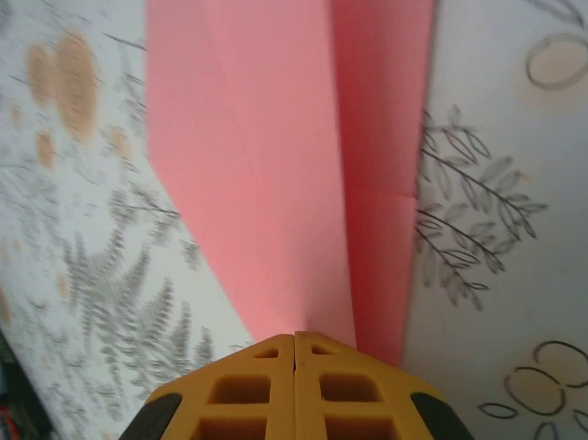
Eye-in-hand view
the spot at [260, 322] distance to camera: 4.4 inches
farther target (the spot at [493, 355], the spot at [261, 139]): The spot at [261, 139]
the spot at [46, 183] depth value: 8.2 inches
